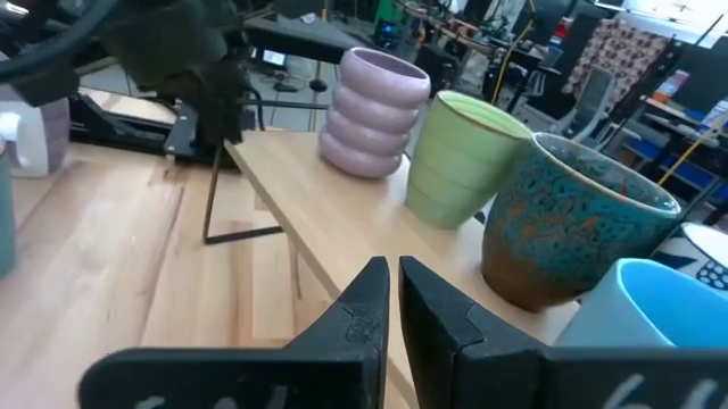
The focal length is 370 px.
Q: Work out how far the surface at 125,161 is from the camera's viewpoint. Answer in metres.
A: 0.507 m
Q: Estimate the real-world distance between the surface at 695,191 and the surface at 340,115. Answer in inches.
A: 161.5 in
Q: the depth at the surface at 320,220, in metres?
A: 0.290 m
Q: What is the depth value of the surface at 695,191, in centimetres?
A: 319.6 cm
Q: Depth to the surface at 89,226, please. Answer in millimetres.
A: 398 mm
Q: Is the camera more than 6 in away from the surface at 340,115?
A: Yes
